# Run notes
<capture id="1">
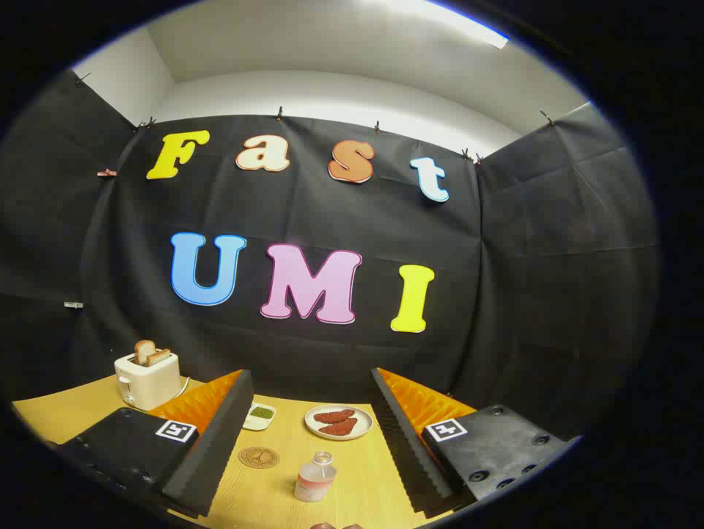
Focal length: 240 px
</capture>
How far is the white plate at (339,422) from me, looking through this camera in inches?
Approximately 21.8 in
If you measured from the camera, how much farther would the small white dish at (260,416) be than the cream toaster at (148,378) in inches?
Approximately 5.3 in
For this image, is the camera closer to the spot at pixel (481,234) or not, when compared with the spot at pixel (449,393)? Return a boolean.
False
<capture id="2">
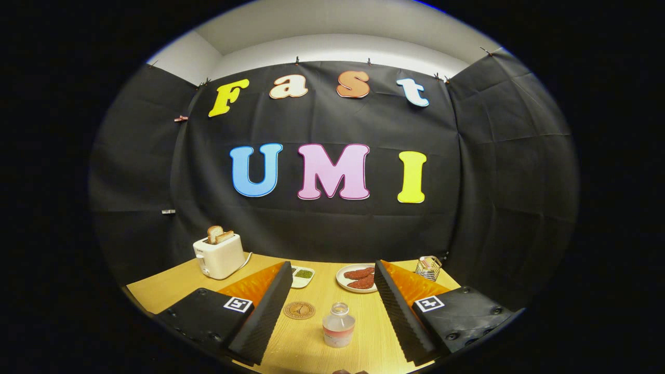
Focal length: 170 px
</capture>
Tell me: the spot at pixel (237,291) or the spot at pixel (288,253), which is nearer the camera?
The spot at pixel (237,291)
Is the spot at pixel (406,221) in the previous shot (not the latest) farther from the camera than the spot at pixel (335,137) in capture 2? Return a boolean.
True
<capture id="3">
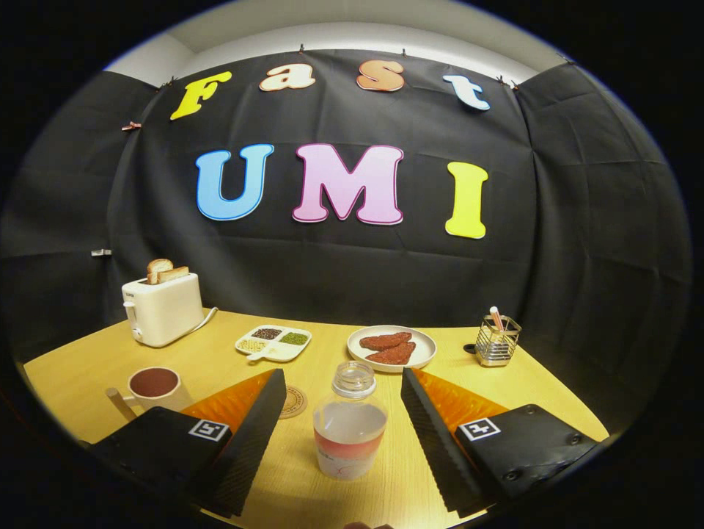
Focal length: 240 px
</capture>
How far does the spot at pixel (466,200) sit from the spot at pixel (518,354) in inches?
Approximately 21.8 in
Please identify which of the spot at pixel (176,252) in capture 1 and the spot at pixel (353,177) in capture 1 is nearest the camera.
The spot at pixel (176,252) in capture 1
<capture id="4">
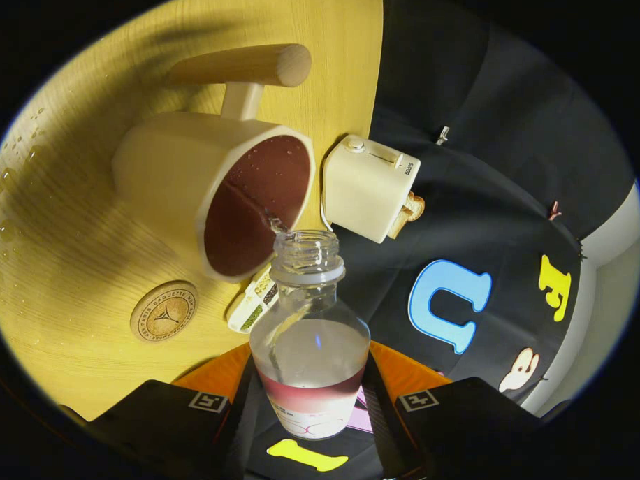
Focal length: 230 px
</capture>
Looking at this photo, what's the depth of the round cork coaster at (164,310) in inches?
Approximately 7.0 in
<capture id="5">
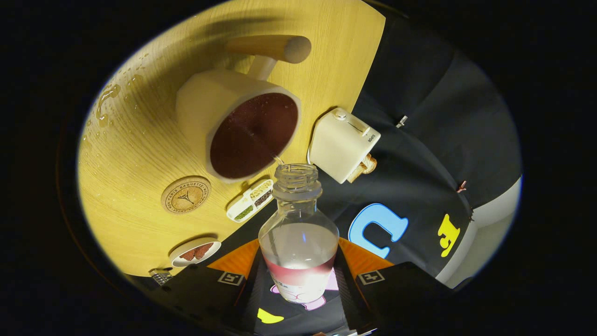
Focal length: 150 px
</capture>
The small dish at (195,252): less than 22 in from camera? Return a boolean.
True
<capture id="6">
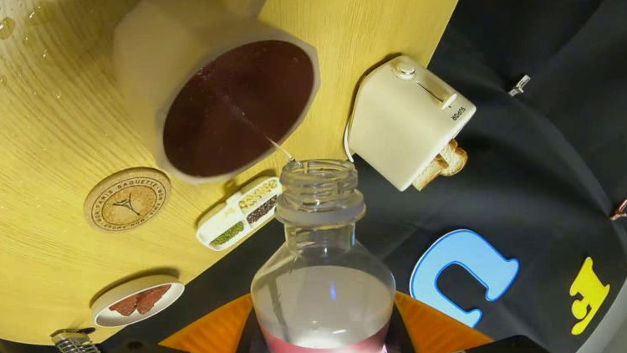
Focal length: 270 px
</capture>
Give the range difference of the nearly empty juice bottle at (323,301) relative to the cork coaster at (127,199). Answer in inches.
Approximately -4.6 in
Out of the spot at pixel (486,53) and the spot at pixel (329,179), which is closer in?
The spot at pixel (329,179)
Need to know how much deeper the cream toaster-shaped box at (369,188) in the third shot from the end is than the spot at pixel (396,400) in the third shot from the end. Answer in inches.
Approximately 11.9 in
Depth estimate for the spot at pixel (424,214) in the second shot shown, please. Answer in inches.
Approximately 31.5 in
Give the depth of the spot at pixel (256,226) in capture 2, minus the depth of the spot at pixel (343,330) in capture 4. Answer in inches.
27.9 in
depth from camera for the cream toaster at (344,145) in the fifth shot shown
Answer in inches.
Approximately 14.2 in
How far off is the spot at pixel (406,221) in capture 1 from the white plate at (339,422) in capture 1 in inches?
Approximately 34.0 in
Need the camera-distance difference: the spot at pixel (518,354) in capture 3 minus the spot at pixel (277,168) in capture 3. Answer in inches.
Approximately -10.5 in
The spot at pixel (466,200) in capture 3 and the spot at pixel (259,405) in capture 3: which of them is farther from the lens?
The spot at pixel (466,200) in capture 3
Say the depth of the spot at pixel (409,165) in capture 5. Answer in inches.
Approximately 30.8 in
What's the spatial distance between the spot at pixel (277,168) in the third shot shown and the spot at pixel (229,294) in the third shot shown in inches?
Approximately 20.0 in
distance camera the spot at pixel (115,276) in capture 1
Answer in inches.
Approximately 26.0 in
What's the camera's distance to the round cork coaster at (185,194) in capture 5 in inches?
Approximately 7.1 in
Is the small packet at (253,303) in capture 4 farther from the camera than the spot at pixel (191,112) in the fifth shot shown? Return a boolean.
True
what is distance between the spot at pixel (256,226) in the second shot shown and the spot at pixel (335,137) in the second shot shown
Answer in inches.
Approximately 25.9 in
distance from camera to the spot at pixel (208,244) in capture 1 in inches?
Approximately 30.6 in
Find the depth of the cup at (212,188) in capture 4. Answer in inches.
Approximately 2.1 in
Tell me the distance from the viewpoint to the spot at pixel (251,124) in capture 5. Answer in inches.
Approximately 4.6 in
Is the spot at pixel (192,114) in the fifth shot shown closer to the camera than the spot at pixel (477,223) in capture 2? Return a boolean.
True
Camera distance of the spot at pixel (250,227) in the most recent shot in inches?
Approximately 17.1 in
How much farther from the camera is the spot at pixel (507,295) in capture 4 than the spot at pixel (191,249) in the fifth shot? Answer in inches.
14.2 in
